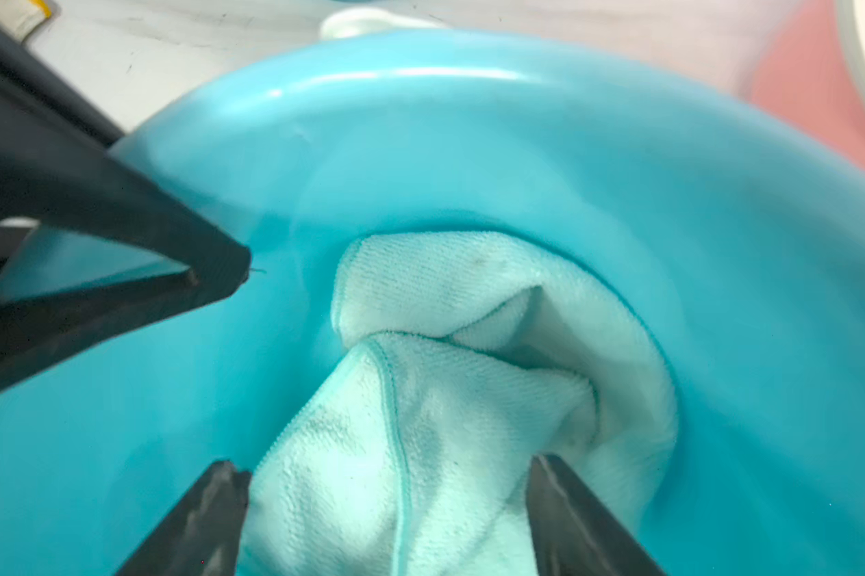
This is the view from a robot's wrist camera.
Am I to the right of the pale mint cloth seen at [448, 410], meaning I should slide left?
No
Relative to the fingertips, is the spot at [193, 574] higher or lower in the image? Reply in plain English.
In the image, the spot at [193, 574] appears lower than the fingertips.
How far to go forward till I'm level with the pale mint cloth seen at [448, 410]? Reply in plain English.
Looking down the gripper's axis, the fingertips are behind the pale mint cloth seen at [448, 410] by 2.9 inches.
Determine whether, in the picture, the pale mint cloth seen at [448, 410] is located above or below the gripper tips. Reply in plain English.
The pale mint cloth seen at [448, 410] appears above the gripper tips in the picture.
